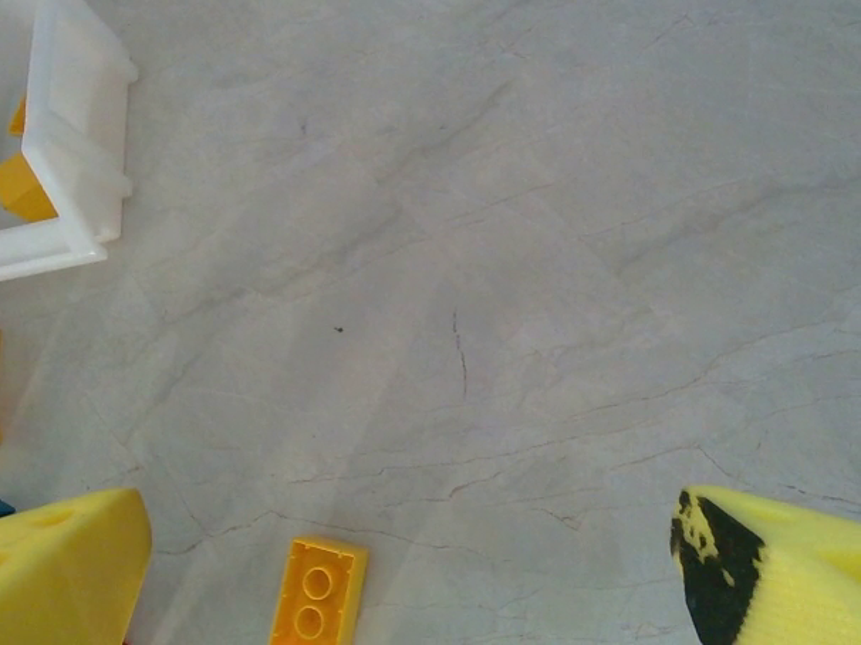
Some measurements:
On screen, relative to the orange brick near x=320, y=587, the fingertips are higher.
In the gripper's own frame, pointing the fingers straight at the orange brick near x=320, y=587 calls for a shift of 3.7 cm left and 14.8 cm down.
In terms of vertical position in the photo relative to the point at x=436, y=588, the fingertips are further up.
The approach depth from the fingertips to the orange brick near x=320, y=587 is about 9.7 cm.
